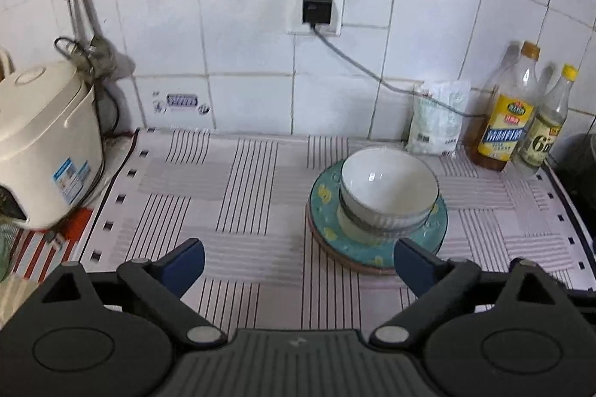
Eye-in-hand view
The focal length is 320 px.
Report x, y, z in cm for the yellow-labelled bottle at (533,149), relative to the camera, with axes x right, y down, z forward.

(48.3, -4.7, 51.4)

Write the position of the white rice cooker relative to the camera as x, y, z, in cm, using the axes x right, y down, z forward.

(-34.4, -4.4, 31.7)

